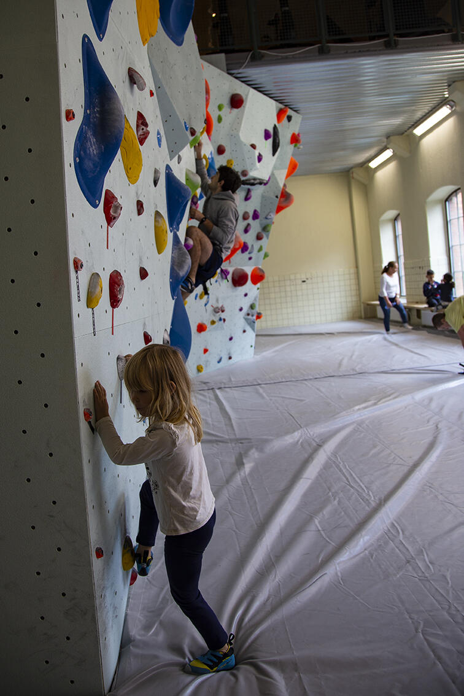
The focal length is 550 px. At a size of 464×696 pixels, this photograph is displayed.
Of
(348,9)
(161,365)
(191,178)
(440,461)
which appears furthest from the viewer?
(348,9)

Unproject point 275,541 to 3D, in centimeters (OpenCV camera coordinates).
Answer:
(18, 82, 233)

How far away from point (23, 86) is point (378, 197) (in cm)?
1165

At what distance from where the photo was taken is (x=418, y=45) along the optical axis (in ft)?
20.9

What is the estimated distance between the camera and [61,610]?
1.38 m

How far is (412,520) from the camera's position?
7.99ft

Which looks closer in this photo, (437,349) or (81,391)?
(81,391)

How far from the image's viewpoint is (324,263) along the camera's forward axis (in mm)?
13031

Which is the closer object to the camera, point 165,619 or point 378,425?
point 165,619

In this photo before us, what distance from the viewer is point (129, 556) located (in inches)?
74.0

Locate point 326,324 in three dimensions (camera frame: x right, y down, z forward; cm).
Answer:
(215, -52, 1242)

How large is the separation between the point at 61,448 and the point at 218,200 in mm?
3463

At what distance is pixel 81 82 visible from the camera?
1.45 meters

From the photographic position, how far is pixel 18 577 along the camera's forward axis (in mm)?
1370

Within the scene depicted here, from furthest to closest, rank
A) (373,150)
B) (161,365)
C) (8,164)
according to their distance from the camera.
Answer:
1. (373,150)
2. (161,365)
3. (8,164)

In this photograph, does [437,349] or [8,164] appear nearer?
[8,164]

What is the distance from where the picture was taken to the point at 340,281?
43.1 ft

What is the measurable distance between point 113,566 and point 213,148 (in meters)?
4.98

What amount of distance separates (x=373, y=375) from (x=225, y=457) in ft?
9.27

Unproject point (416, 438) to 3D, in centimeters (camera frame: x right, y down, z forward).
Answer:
(123, 60, 366)

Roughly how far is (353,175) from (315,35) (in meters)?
6.38

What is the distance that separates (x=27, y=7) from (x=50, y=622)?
1478 mm

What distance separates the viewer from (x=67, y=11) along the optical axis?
136cm
